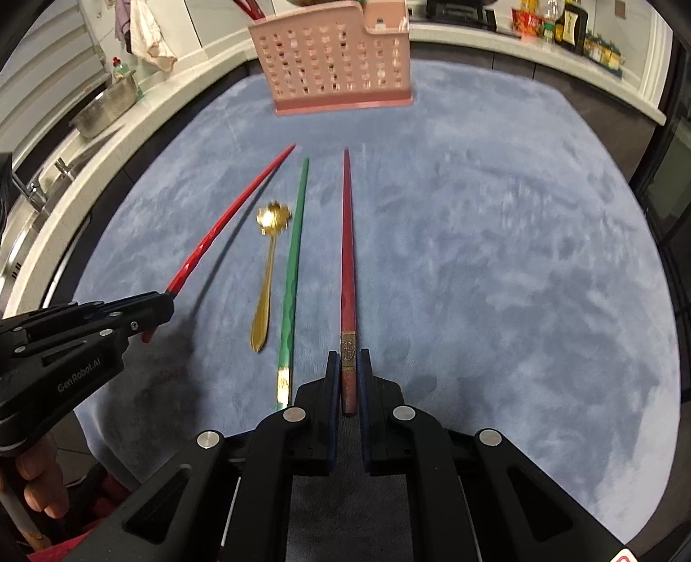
**what depth is pixel (516, 407) at
A rough figure will do. Spell it out.**
Thirteen centimetres.

**dist the dark red chopstick at (346, 258) to pixel (121, 340)? A rough figure will do. Spell it out.**
Fourteen centimetres.

**Which is further into the scene, pixel (451, 72) or the dark red chopstick at (346, 258)?**
Pixel (451, 72).

**From where the camera stands, is pixel (457, 242) or pixel (307, 502) closer?**
Pixel (307, 502).

